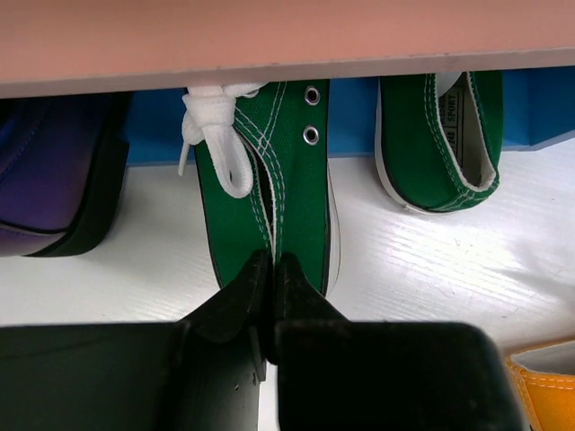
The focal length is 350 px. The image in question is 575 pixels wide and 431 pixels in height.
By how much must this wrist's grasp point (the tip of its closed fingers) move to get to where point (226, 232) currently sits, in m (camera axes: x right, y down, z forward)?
(-0.021, -0.011, -0.001)

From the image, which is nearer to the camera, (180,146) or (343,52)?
(343,52)

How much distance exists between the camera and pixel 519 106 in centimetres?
21.6

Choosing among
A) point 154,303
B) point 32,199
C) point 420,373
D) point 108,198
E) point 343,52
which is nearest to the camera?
point 420,373

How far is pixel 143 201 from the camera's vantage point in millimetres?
245

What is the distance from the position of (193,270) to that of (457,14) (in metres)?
0.21

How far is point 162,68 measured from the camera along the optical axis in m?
0.10

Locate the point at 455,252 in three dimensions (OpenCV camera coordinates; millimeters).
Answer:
(109, 21, 230)

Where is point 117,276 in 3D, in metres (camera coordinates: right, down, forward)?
(-0.121, 0.039, 0.244)

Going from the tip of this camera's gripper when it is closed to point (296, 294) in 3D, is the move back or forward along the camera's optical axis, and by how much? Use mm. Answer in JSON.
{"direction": "back", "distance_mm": 55}

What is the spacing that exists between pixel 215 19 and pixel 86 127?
127 mm

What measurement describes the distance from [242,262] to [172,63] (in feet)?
0.26

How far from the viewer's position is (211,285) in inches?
9.45

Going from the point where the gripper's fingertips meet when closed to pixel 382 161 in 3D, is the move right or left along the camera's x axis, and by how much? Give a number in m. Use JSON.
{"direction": "right", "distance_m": 0.058}

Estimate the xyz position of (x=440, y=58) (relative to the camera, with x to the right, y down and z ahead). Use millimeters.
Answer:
(42, -45, 96)

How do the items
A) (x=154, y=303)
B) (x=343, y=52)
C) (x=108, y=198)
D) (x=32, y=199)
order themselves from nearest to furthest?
1. (x=343, y=52)
2. (x=32, y=199)
3. (x=108, y=198)
4. (x=154, y=303)

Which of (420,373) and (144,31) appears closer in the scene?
(420,373)

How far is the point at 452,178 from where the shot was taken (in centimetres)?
15.1

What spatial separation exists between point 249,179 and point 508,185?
183 mm

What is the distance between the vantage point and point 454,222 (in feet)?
0.76

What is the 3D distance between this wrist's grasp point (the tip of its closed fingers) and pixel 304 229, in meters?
0.02

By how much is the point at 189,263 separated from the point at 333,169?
0.12 m

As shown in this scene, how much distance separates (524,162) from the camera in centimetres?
22.9

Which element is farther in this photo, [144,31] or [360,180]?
[360,180]

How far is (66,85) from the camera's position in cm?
10.5

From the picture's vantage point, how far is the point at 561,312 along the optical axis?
224 millimetres

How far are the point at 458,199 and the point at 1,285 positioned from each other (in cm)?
30.2
